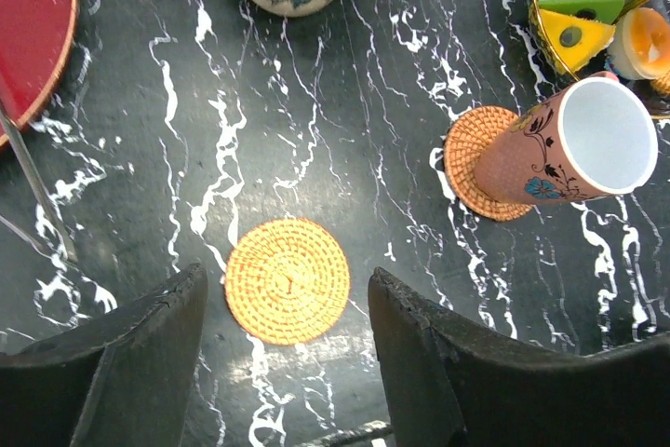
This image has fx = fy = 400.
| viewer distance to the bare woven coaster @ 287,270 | 0.32 meters |
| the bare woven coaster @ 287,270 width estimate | 0.10 meters |
